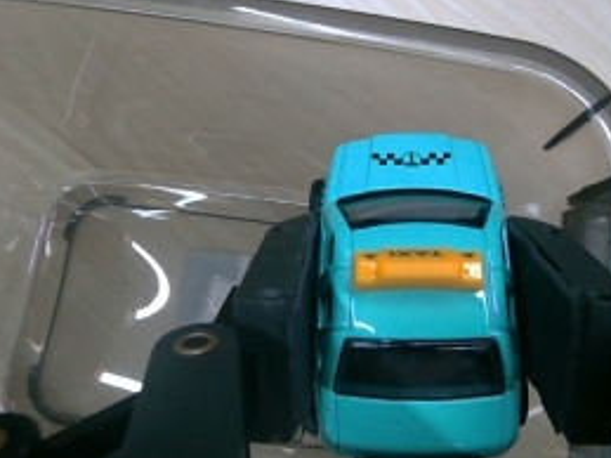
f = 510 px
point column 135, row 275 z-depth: 10.0 inches
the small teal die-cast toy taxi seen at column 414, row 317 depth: 2.9 inches
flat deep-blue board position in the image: Flat deep-blue board not visible
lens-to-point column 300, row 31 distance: 10.7 inches
